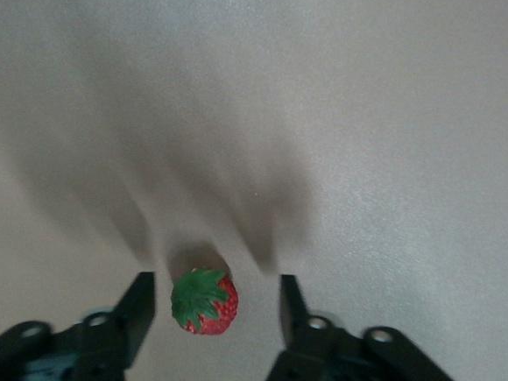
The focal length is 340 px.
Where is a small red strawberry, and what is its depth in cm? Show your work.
Position in the image: (203, 295)
Opposite edges: (204, 267), (204, 334)
Span in pixels = 334 − 267 = 67 px
Physical span ≈ 3.0 cm
Distance from the camera = focal length × physical span / span in pixels = 340 × 3.0 / 67 = 15.2 cm
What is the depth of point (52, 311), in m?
0.188
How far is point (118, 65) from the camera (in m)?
0.159
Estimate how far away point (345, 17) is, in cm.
14.6
